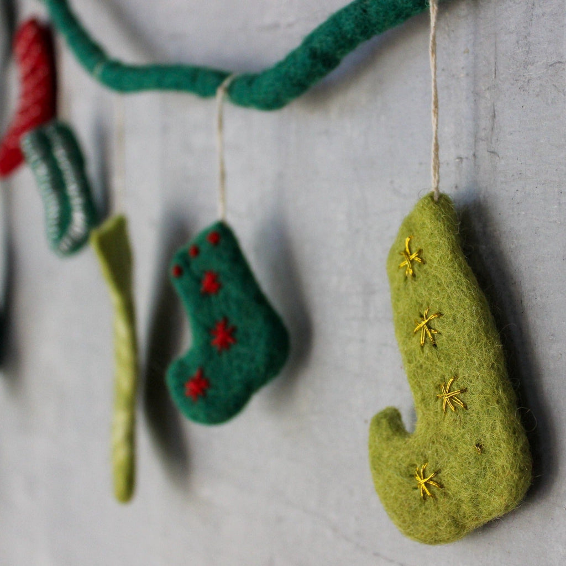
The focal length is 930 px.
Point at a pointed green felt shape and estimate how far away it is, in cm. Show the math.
Position in the image: (482, 381)
Edge pixels: (431, 194), (456, 537)
Size in the image = sqrt((456 - 431)**2 + (537 - 194)**2) = 344 px
Real size ~ 9.8 cm
Distance = focal length * real size / size in the image = 930 * 9.8 / 344 = 26.5 cm
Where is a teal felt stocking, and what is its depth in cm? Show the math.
Position in the image: (223, 330)
Edge pixels: (218, 223), (226, 420)
Size in the image = sqrt((226 - 218)**2 + (420 - 223)**2) = 197 px
Real size ~ 7.2 cm
Distance = focal length * real size / size in the image = 930 * 7.2 / 197 = 34.0 cm
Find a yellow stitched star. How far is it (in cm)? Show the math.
Position in the image: (409, 258)
Edge pixels: (410, 236), (410, 275)
Size in the image = 275 - 236 = 39 px
Real size ~ 1.1 cm
Distance = focal length * real size / size in the image = 930 * 1.1 / 39 = 26.2 cm
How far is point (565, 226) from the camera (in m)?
0.262
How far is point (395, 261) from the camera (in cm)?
28.0
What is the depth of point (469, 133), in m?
0.282
